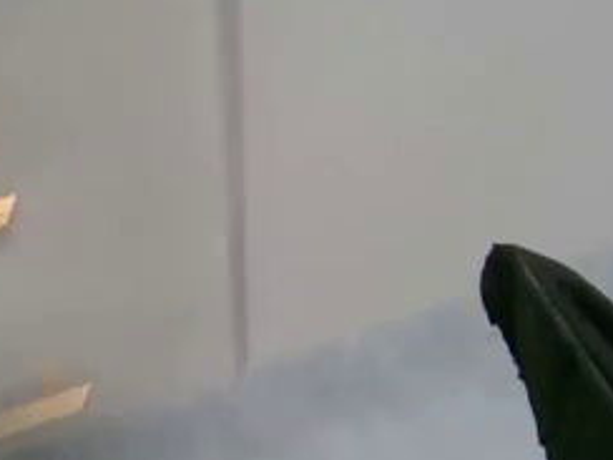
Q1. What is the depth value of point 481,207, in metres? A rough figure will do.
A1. Roughly 0.73 metres.

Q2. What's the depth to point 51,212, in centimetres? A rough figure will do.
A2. Roughly 51 centimetres.

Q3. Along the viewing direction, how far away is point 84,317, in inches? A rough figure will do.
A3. Roughly 24 inches.

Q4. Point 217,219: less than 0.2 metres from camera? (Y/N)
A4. N.

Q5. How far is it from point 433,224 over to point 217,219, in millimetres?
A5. Roughly 222 millimetres.

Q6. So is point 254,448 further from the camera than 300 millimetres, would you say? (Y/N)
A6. Y.

